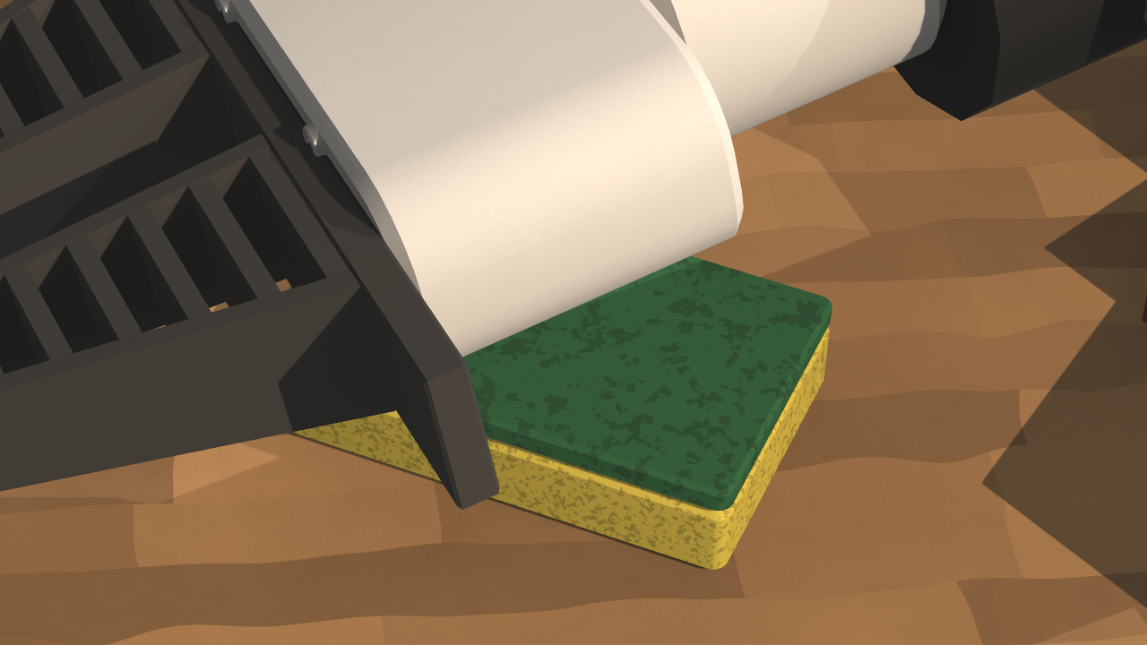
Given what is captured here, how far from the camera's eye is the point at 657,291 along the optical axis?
0.782m

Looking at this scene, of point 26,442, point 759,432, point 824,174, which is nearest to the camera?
point 26,442

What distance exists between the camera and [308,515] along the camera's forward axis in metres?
0.765

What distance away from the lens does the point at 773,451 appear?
2.520 ft

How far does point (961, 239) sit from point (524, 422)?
0.133m

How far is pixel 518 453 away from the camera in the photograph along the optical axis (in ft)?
2.481

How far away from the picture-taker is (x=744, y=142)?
0.856m

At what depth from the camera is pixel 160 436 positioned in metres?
0.479

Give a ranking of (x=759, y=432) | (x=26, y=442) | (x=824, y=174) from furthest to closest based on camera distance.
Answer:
(x=824, y=174), (x=759, y=432), (x=26, y=442)

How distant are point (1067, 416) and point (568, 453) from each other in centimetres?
11.7

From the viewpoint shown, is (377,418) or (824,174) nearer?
(377,418)

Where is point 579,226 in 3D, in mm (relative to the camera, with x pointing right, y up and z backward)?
(1, 13, -480)

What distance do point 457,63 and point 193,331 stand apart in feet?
0.172

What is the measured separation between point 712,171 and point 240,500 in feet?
0.991

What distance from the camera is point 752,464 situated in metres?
0.751

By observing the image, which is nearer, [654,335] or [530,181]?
[530,181]

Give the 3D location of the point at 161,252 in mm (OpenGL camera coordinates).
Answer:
(-54, 9, -480)

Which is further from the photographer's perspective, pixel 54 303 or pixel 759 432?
pixel 759 432

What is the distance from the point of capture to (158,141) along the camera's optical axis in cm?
51.2

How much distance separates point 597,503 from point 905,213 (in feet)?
0.414

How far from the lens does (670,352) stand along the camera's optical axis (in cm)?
76.9

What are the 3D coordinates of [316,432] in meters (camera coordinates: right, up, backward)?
(-0.054, -0.023, -0.776)

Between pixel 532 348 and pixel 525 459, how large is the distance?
0.085 feet
